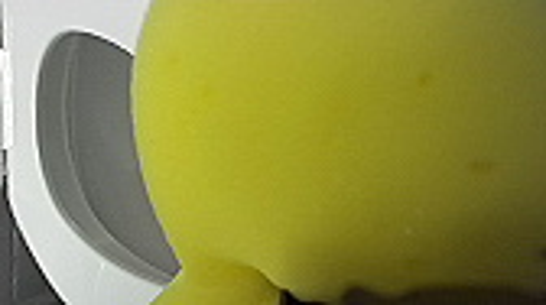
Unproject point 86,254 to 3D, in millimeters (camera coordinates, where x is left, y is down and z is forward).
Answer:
(205, 114, 323)

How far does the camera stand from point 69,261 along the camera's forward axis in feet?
1.091

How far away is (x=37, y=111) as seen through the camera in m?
0.344

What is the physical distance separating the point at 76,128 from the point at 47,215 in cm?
12.0

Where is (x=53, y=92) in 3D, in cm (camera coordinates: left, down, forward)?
(26.4, -7.9, 35.3)

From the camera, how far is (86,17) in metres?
0.273

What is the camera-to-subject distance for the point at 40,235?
0.355m

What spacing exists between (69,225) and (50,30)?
8.71 inches

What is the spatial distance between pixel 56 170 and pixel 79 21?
0.199 m

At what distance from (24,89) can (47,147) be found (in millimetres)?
74

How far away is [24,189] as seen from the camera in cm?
36.8

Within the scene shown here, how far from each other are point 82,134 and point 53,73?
0.290ft

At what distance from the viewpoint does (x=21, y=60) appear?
13.06 inches

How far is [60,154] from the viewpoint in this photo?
378 mm

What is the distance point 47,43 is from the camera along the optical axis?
0.313 meters

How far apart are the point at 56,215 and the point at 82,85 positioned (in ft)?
0.548

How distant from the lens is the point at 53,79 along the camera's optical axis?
34.5 cm

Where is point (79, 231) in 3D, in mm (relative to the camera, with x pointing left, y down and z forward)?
(221, 92, 337)
